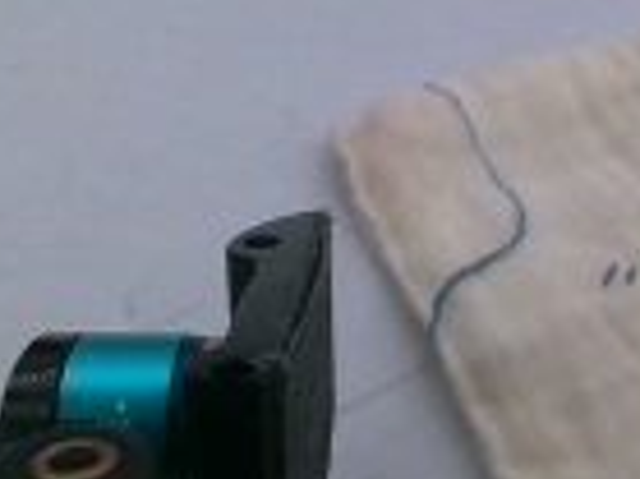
Input: For this image, determine the depth of the spot at pixel 214,43.
Output: roughly 18 cm
Input: Depth reading at the spot at pixel 320,117?
Output: roughly 17 cm
Input: Tell which is farther away: the spot at pixel 610,407 or the spot at pixel 269,384.
Output: the spot at pixel 610,407
Input: how far away is the spot at pixel 89,361 from the spot at pixel 610,407
Output: roughly 8 cm
Input: Where along the depth axis is the spot at pixel 269,34, counting from the camera?
Output: roughly 18 cm
